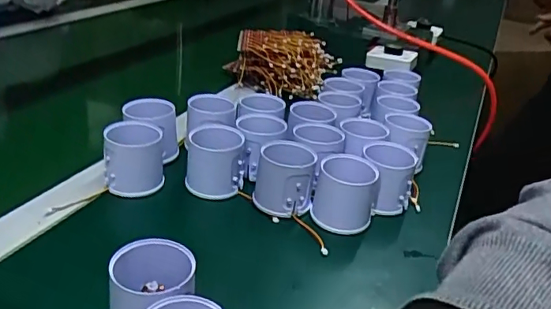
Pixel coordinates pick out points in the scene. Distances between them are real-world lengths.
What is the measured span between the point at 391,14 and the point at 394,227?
1.683ft

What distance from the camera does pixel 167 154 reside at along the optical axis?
1.706 feet

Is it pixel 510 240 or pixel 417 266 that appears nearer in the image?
pixel 510 240

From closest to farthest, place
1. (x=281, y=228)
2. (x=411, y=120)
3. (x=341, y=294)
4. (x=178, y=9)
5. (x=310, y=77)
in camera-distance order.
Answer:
(x=341, y=294)
(x=281, y=228)
(x=411, y=120)
(x=310, y=77)
(x=178, y=9)

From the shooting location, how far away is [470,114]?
88.1cm

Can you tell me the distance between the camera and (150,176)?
0.49 m

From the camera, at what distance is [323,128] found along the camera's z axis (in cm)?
53.6

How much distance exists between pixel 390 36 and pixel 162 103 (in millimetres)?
462

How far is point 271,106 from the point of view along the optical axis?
56.8 centimetres

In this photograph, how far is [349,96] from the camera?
2.041 ft

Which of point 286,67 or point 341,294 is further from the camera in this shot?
point 286,67

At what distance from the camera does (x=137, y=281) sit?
332mm

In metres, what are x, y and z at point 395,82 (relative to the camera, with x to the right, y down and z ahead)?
(0.161, -0.097, 0.698)

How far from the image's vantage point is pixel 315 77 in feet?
2.32

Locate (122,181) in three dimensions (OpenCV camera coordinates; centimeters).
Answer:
(-13.8, 2.5, 47.2)

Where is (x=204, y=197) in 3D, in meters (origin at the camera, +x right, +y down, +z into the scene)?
(-0.067, 0.040, 0.489)

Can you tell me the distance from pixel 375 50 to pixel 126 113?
0.43m

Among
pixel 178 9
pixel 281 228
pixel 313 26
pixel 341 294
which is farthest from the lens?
pixel 178 9

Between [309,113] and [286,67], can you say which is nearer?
[309,113]

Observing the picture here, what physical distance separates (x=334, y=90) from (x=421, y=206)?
19.2 cm

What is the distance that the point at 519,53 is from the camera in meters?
2.29

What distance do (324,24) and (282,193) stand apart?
0.57 m

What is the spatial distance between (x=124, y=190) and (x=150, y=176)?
0.088 ft
